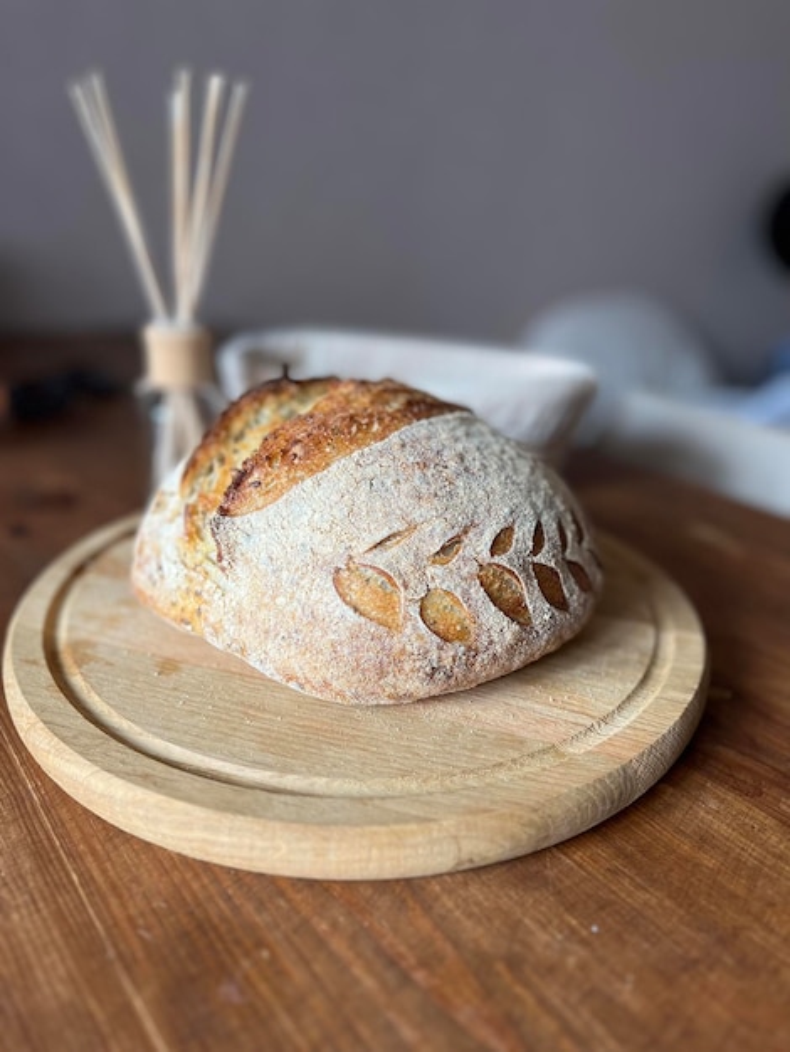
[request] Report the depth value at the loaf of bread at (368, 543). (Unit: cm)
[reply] 52.7 cm
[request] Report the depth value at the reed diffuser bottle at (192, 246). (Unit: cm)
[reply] 67.2 cm
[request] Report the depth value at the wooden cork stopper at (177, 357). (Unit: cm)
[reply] 68.7 cm
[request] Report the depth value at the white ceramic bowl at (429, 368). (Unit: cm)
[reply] 82.1 cm
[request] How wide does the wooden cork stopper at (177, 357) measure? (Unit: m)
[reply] 0.041 m
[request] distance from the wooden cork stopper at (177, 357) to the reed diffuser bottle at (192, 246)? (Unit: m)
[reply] 0.062 m
